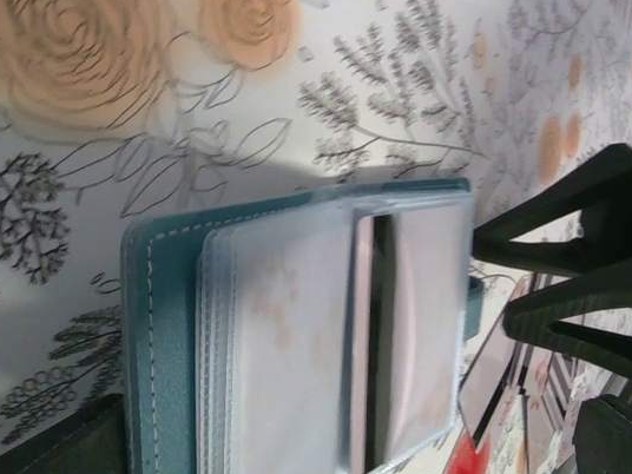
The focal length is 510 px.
Guess how far the point at (149, 282) is from the lens. Tell me briefly.
Answer:
The camera sees the point at (149, 282) at a depth of 3.6 inches.
Determine whether the point at (541, 462) is positioned at a distance of less than 30 inches from the camera.
Answer:
Yes.
What's the z-distance of the point at (107, 51) from the camera? Tell me briefly.
Answer:
Seen from the camera, the point at (107, 51) lies at a depth of 3.9 inches.
Distance from camera to the point at (586, 66) minus distance to the point at (480, 33): what is it? Tell me briefly.
Answer:
Measured from the camera, the point at (586, 66) sits behind the point at (480, 33) by 4.1 inches.
What is the depth value of the point at (185, 300)? Tell me briefly.
Answer:
From the lens, the point at (185, 300) is about 3.8 inches away.
How far into the scene is the point at (255, 107), counting from the camera? Tell me briefly.
Answer:
In this image, the depth of the point at (255, 107) is roughly 5.0 inches.
